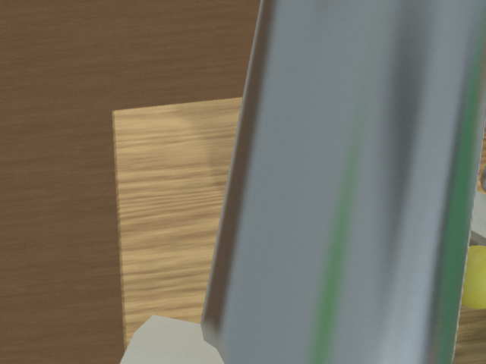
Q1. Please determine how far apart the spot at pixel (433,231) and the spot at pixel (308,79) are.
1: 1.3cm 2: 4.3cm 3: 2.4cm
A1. 2

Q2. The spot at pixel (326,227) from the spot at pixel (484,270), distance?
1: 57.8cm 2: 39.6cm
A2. 2

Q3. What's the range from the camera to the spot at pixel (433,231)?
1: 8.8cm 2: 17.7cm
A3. 2

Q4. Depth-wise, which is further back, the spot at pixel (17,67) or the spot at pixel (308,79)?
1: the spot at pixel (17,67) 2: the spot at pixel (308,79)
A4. 1

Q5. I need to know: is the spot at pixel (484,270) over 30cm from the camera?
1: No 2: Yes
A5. 2

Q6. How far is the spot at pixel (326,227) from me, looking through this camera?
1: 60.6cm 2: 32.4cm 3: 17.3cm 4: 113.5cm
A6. 3

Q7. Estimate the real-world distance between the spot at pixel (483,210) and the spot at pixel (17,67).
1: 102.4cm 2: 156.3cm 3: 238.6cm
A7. 2

